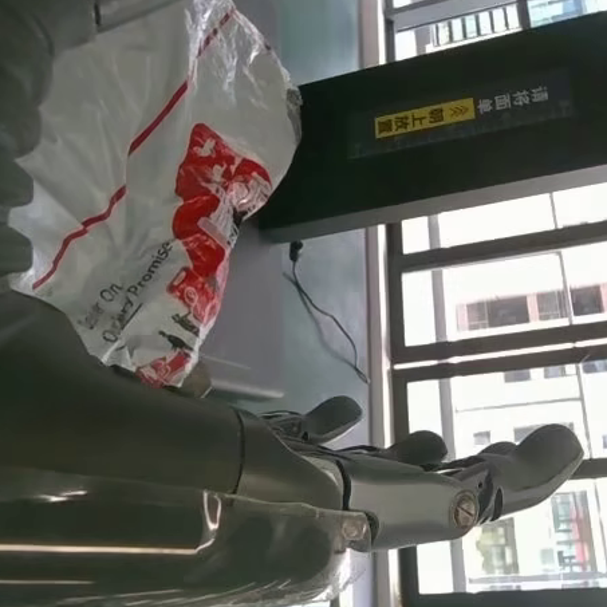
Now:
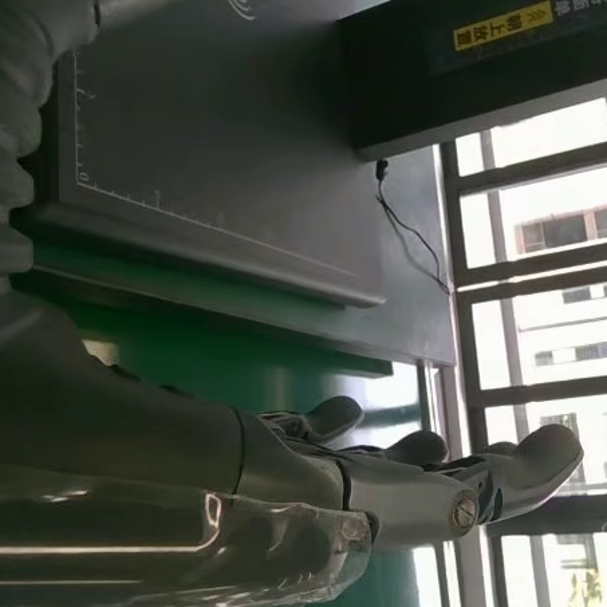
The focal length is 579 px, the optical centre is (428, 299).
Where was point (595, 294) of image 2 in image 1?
[535, 375]
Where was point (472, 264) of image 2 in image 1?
[410, 342]
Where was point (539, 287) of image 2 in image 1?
[478, 368]
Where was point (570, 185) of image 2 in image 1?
[513, 269]
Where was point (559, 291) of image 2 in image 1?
[499, 372]
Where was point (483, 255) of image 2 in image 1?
[422, 333]
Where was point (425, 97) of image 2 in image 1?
[340, 182]
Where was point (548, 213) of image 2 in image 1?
[492, 294]
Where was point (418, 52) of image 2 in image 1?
[337, 136]
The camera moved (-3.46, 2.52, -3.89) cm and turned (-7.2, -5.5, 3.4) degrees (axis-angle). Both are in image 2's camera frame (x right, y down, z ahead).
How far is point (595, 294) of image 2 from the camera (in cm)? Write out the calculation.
Same point in image 1: (535, 375)
Lens distortion: small
With the camera's turn undone = (535, 375) rotated by (7.2, 5.5, -3.4) degrees = (595, 294)
Disparity in x = 595 - 595 = 0 px, too small to triangulate
Depth by eye ≈ 305.7 cm
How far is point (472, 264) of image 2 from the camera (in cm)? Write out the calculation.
Same point in image 1: (410, 342)
Lens distortion: small
With the camera's turn undone = (410, 342) rotated by (7.2, 5.5, -3.4) degrees = (466, 268)
Disparity in x = 466 - 472 = -6 px, too small to triangulate
Depth by eye ≈ 341.9 cm
